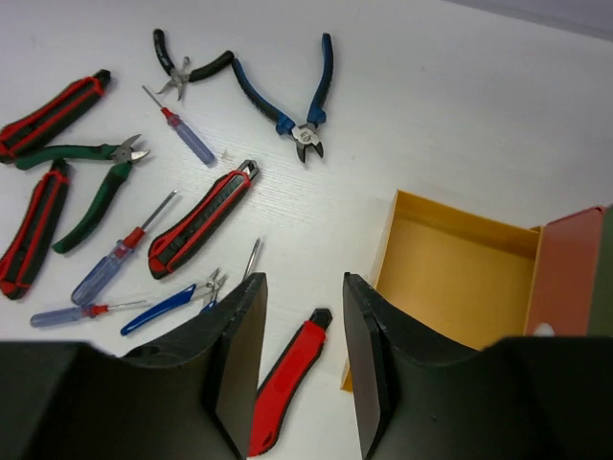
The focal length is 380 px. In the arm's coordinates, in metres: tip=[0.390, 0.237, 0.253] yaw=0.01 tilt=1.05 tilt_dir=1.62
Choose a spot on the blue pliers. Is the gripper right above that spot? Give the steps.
Blue pliers: at (305, 133)
Spot straight below the gripper: (320, 293)
Gap right in the image ≈ -0.014 m
Gap up in the image ≈ 0.168 m
Image right, in the arm's axes = (cos(yaw), sin(yaw)) = (cos(0.01), sin(0.01)) = (1.000, 0.010)
Image up, in the arm's axes = (-sin(yaw), cos(yaw)) = (-0.010, 1.000)
Move = gap right · image right + gap up · image up = -0.014 · (1.000, 0.010) + 0.168 · (-0.010, 1.000) = (-0.016, 0.168) m
Goal = tip + move = (0.390, 0.237) + (-0.016, 0.168) = (0.374, 0.405) m
Length of the move = √((-0.016)² + 0.168²) = 0.169 m
Lined up (within 0.02 m)? 0.169 ≥ 0.02, so no
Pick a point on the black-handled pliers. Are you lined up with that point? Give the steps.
Black-handled pliers: at (182, 76)
Spot straight below the gripper: (320, 293)
Gap right in the image ≈ -0.158 m
Gap up in the image ≈ 0.249 m
Image right, in the arm's axes = (cos(yaw), sin(yaw)) = (cos(0.01), sin(0.01)) = (1.000, 0.010)
Image up, in the arm's axes = (-sin(yaw), cos(yaw)) = (-0.010, 1.000)
Move = gap right · image right + gap up · image up = -0.158 · (1.000, 0.010) + 0.249 · (-0.010, 1.000) = (-0.160, 0.247) m
Goal = tip + move = (0.390, 0.237) + (-0.160, 0.247) = (0.230, 0.484) m
Length of the move = √((-0.160)² + 0.247²) = 0.294 m
Lined up (within 0.02 m)? 0.294 ≥ 0.02, so no
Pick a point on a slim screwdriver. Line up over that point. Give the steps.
Slim screwdriver: at (188, 136)
Spot straight below the gripper: (320, 293)
Gap right in the image ≈ -0.144 m
Gap up in the image ≈ 0.170 m
Image right, in the arm's axes = (cos(yaw), sin(yaw)) = (cos(0.01), sin(0.01)) = (1.000, 0.010)
Image up, in the arm's axes = (-sin(yaw), cos(yaw)) = (-0.010, 1.000)
Move = gap right · image right + gap up · image up = -0.144 · (1.000, 0.010) + 0.170 · (-0.010, 1.000) = (-0.146, 0.169) m
Goal = tip + move = (0.390, 0.237) + (-0.146, 0.169) = (0.244, 0.406) m
Length of the move = √((-0.146)² + 0.169²) = 0.223 m
Lined up before the move (within 0.02 m)? 0.223 ≥ 0.02, so no
